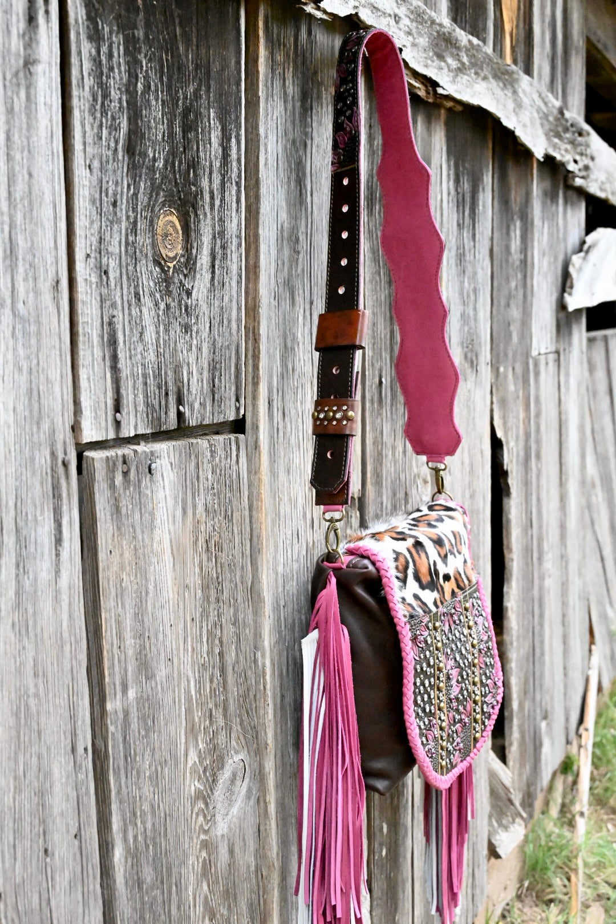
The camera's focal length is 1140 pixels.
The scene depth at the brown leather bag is 115.5 centimetres.
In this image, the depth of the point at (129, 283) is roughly 100.0 centimetres.
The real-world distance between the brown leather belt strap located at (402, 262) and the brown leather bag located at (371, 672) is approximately 47.3 centimetres.
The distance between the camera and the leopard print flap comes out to 120.5 centimetres.
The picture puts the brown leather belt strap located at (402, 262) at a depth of 131.8 centimetres.
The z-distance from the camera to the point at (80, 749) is 98.2 centimetres.
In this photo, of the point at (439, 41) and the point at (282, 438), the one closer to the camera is the point at (282, 438).
